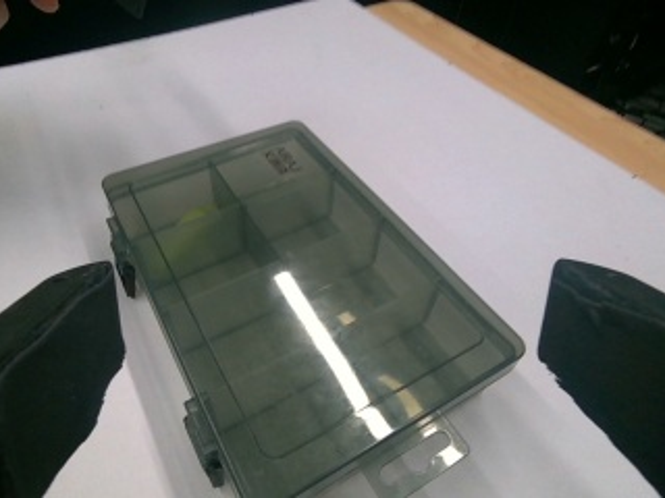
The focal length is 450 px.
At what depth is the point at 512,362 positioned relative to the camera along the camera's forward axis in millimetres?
198

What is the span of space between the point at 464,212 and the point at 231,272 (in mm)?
165

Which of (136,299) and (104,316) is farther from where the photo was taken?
(136,299)

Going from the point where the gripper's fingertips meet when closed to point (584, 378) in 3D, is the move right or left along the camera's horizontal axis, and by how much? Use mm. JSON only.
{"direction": "right", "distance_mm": 46}

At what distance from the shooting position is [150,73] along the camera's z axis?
0.420 m

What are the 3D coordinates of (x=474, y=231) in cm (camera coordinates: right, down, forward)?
(9.4, -1.2, 31.1)

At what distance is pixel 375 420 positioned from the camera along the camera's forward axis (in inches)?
6.88

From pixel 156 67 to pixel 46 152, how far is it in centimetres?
14.8

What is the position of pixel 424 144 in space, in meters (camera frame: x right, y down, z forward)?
(0.073, -0.084, 0.372)

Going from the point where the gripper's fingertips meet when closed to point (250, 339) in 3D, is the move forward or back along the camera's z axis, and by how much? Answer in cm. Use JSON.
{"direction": "forward", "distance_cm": 8.7}

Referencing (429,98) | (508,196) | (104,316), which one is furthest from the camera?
(429,98)

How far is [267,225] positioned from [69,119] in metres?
0.225

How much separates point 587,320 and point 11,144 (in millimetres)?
408

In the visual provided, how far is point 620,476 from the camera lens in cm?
21.6

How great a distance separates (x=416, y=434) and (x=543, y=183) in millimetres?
238

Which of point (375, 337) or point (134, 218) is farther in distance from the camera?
point (134, 218)

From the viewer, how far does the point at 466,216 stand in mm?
319

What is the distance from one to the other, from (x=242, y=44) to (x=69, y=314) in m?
0.462

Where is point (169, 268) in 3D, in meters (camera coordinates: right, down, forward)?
(-0.078, 0.009, 0.208)

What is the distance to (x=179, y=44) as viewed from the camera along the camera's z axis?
1.506 feet

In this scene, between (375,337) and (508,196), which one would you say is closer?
(375,337)

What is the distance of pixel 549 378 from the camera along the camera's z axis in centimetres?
24.5

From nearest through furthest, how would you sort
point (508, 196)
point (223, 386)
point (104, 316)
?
point (104, 316) < point (223, 386) < point (508, 196)

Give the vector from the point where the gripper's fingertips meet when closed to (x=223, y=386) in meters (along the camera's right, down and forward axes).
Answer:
(-0.041, 0.047, 0.060)

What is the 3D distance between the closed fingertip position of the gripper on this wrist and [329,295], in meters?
0.112

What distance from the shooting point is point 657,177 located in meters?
0.391

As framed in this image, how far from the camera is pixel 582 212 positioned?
328 millimetres
